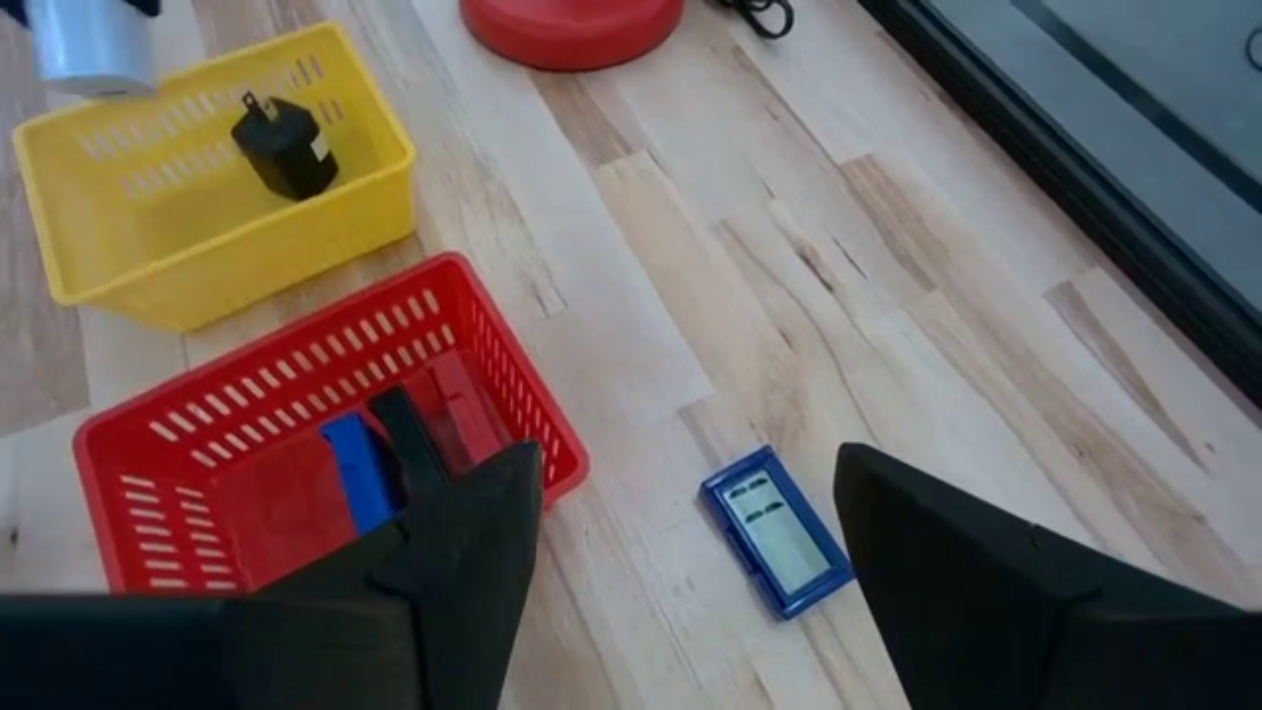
- Would the blue rectangle at (795, 578) make it through a 6 cm-wide passage?
[A] Yes
[B] No
- A
- how long is the blue rectangle at (795, 578)
[A] 13 cm
[B] 6 cm
[C] 9 cm
- B
- Is it the blue rectangle at (795, 578) or the yellow tray at (186, 225) that's closer to the camera?
[A] the yellow tray
[B] the blue rectangle
- B
